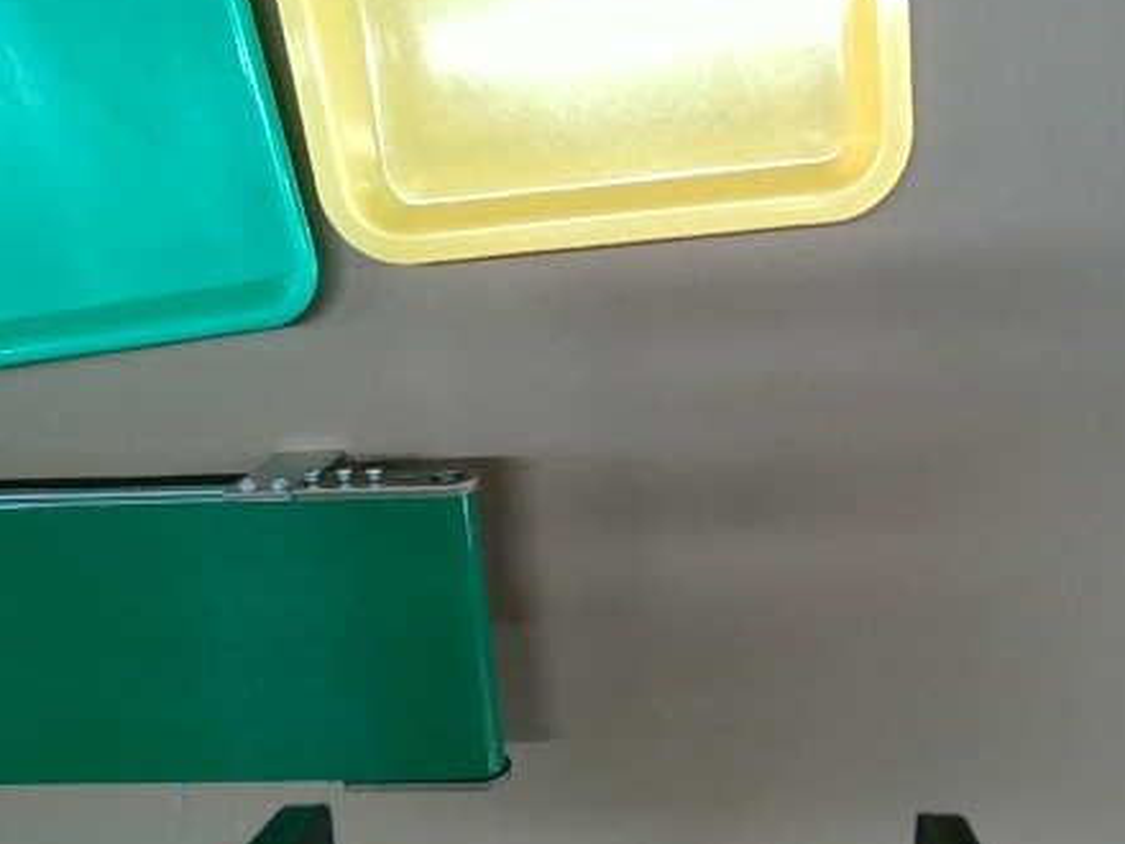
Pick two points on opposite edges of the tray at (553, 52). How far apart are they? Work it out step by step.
True span ≈ 26.4 cm
Opposite edges: (292, 61), (906, 61)
Apparent span = 906 - 292 = 614 px
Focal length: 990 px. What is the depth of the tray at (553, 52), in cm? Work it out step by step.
Distance from the camera = focal length * true span / apparent span = 990 * 26.4 / 614 = 42.6 cm
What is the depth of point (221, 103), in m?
0.46
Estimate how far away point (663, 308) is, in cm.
48.4
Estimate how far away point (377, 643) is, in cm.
47.0
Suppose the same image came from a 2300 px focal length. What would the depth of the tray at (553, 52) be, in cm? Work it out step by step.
Distance from the camera = focal length * true span / apparent span = 2300 * 26.4 / 614 = 98.9 cm
